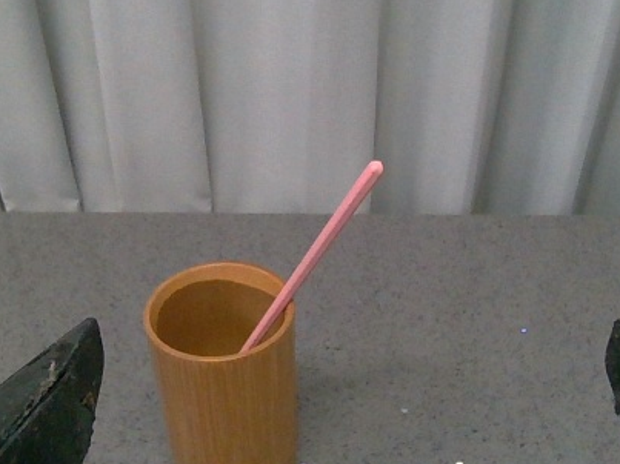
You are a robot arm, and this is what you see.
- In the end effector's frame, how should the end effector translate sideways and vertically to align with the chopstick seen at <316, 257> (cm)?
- 0.3 centimeters right, 11.4 centimeters down.
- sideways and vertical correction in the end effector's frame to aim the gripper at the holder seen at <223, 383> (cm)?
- 4.3 centimeters left, 16.6 centimeters down.
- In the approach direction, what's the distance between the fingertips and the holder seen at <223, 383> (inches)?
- About 5.7 inches.
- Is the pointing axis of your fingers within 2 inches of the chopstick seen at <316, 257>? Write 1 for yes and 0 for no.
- 0
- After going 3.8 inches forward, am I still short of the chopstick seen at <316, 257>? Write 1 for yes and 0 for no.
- 1
